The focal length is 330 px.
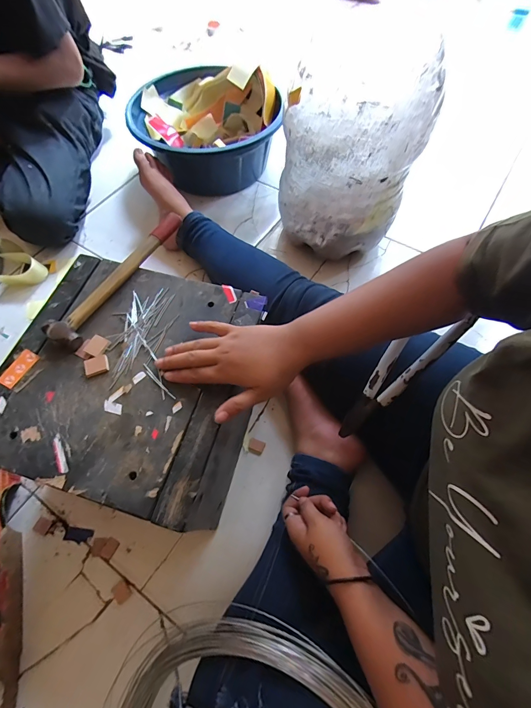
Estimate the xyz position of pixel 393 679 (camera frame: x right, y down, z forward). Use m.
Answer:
(0.105, 0.266, 0.271)

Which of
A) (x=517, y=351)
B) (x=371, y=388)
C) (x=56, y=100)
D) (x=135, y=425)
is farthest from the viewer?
(x=56, y=100)

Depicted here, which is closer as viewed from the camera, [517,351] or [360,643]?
[517,351]

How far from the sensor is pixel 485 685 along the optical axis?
6.91 inches

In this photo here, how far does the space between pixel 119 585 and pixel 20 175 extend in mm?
763

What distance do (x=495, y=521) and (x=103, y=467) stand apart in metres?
0.331

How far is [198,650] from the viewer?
0.339 meters

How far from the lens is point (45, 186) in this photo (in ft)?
2.150

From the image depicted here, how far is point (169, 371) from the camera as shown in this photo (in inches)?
14.51

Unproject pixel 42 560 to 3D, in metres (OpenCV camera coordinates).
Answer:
(-0.321, 0.297, 0.476)

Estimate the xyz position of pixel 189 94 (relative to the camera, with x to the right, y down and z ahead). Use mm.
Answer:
(-191, -652, 832)

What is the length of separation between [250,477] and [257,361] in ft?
0.873

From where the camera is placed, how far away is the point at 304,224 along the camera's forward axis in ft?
2.113

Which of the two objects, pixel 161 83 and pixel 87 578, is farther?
pixel 161 83

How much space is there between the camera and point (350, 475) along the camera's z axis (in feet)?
1.535

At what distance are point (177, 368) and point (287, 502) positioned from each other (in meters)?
0.219

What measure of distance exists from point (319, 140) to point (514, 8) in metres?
1.519

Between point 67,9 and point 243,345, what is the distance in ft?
2.995

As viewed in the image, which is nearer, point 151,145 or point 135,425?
point 135,425

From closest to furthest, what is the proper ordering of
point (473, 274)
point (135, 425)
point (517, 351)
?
point (517, 351) < point (473, 274) < point (135, 425)

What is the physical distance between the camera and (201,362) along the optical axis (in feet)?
1.154

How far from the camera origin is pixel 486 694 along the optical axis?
0.174 meters

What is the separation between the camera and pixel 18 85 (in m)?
0.733
